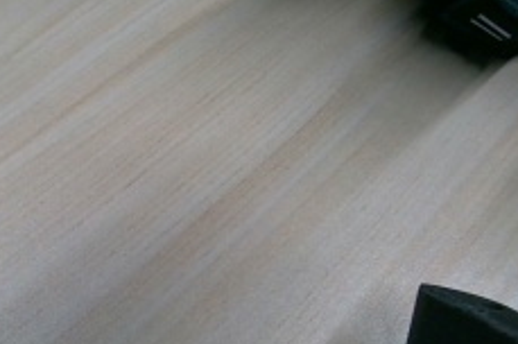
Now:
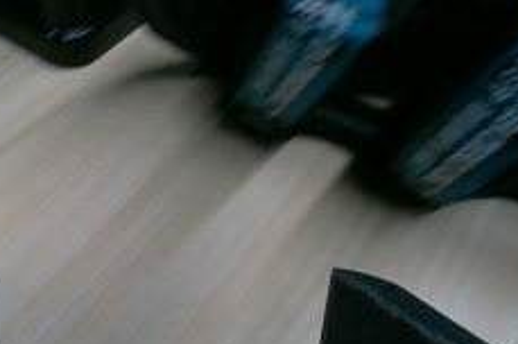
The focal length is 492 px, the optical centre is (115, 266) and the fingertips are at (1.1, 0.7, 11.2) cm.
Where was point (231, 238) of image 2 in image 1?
[444, 166]
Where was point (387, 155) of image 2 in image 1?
out of view
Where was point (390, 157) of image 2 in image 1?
out of view
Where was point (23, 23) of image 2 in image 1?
out of view
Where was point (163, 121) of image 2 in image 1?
[355, 25]
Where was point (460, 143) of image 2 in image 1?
out of view
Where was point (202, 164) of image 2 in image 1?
[404, 77]
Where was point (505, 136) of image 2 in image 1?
out of view
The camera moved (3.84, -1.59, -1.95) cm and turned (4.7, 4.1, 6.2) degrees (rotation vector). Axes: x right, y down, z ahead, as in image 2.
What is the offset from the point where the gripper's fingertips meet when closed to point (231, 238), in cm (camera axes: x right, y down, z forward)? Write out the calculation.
In image 1: (444, 166)
Lens distortion: small
Without the rotation = (444, 166) rotated by (-4.7, -4.1, -6.2) degrees = (381, 180)
Parallax in x = 381 - 231 = 150 px
Pixels from centre = 381 - 115 = 266 px
Depth = (focal length · move right - pixels from centre · move ahead) / parallax = (492 · 3.84 - 266 · (-1.95)) / 150 = (1889.28 - (-518.7)) / 150 = 2407.98 / 150 = 16.1 cm
Right of the camera = (x - centre x) · depth / focal length = (231 - 115) · 16.1 / 492 = 3.8 cm
Down from the camera = (y - centre y) · depth / focal length = (238 - 266) · 16.1 / 492 = -0.9 cm
Offset = (right, down, depth) - fingertips = (3.8, -0.9, 16.1) - (1.1, 0.7, 11.2) = (2.7, -1.6, 4.9) cm
Between the fingers? no
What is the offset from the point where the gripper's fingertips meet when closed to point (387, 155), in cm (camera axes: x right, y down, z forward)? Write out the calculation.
In image 1: out of view, so can't triangulate
Estimated depth ≈ 16.5 cm
Right of the camera = (x - centre x) · depth / focal length = (387 - 115) · 16.5 / 492 = 9.1 cm
Down from the camera = (y - centre y) · depth / focal length = (155 - 266) · 16.5 / 492 = -3.7 cm
Offset = (right, down, depth) - fingertips = (9.1, -3.7, 16.5) - (1.1, 0.7, 11.2) = (8.0, -4.4, 5.3) cm
Between the fingers? no
